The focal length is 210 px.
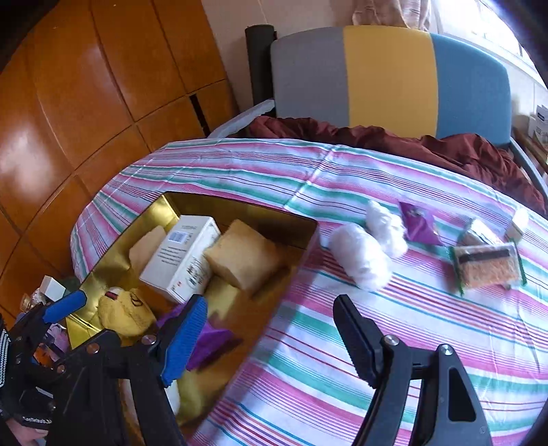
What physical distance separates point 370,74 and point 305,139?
492mm

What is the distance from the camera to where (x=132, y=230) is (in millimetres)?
287

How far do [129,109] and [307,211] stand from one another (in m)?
1.06

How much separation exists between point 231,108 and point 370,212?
56.44 inches

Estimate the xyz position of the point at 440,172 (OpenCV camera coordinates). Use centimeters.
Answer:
(30.5, -11.9, 26.8)

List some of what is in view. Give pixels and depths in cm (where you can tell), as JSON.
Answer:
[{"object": "purple packet", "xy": [420, 223], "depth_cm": 18.6}, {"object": "dark red blanket", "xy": [445, 148]}]

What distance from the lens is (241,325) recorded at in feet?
0.64

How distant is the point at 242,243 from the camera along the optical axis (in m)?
0.22

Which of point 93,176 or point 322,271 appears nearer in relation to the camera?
point 322,271

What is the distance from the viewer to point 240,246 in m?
0.21

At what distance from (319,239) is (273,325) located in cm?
8.5

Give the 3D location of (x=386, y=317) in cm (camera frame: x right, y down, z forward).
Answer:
(10.8, 7.1, 16.3)

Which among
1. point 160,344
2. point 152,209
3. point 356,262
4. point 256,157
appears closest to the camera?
point 160,344

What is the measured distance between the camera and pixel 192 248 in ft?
0.67

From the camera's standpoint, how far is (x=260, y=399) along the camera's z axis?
13.9cm

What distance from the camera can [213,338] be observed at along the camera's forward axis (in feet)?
0.55

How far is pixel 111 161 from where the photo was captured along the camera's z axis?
0.75m

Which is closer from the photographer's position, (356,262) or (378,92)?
(356,262)
